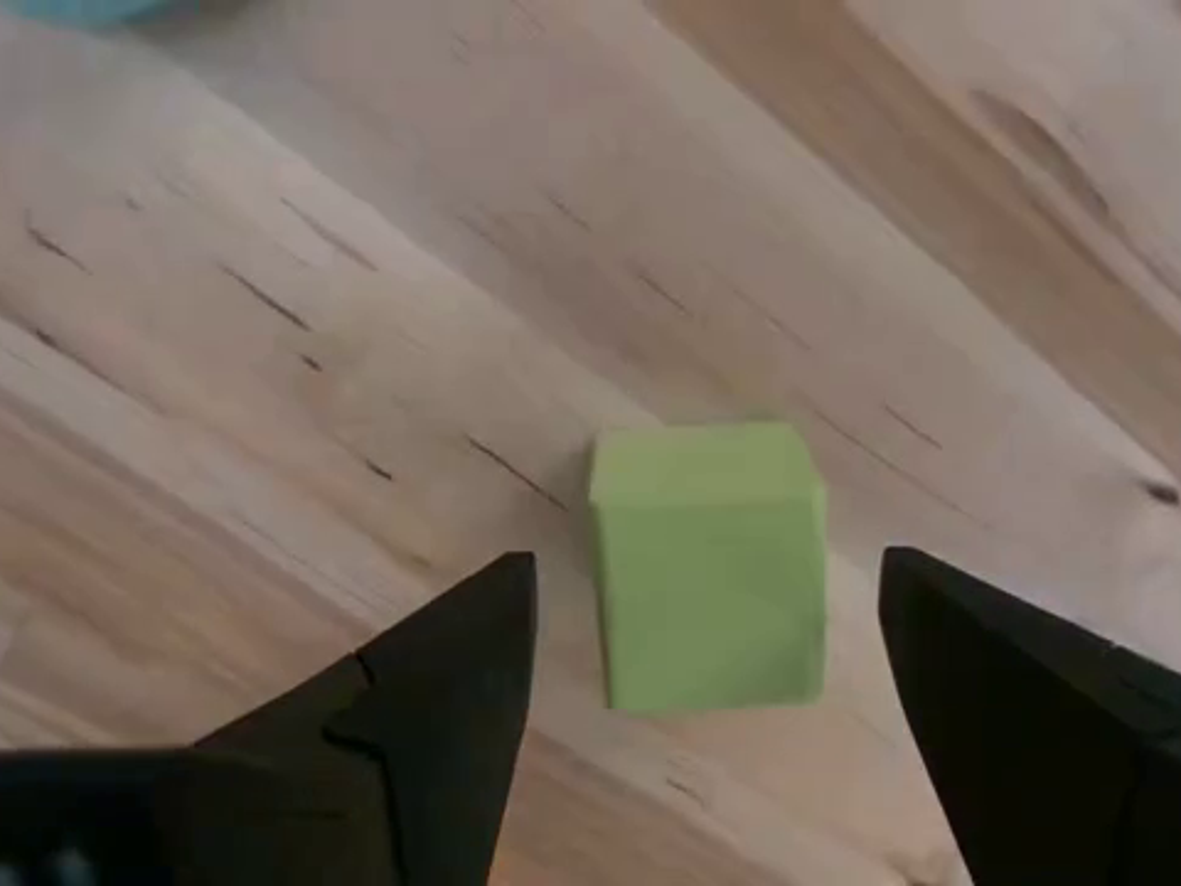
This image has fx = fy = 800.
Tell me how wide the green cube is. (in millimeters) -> 30
